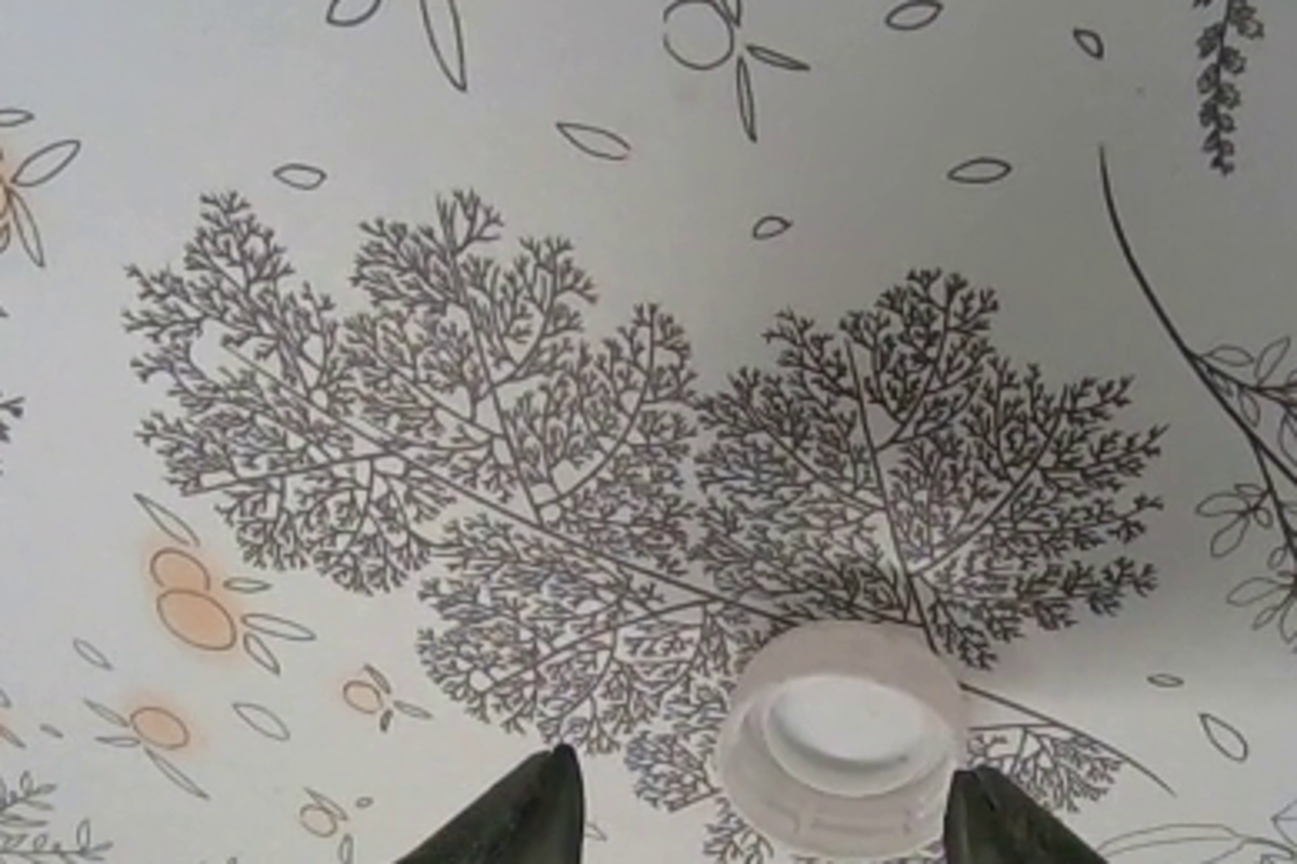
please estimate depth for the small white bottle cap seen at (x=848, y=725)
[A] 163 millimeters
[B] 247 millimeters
[A] 163 millimeters
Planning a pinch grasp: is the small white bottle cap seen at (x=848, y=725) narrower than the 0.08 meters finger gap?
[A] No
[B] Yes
[B] Yes
